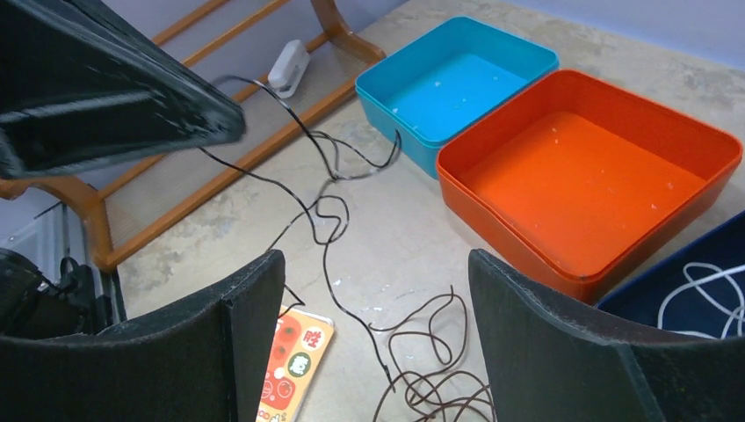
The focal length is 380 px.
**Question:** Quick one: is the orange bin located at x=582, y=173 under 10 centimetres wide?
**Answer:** no

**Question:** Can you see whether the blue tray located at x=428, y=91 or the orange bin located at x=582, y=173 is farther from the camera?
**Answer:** the blue tray

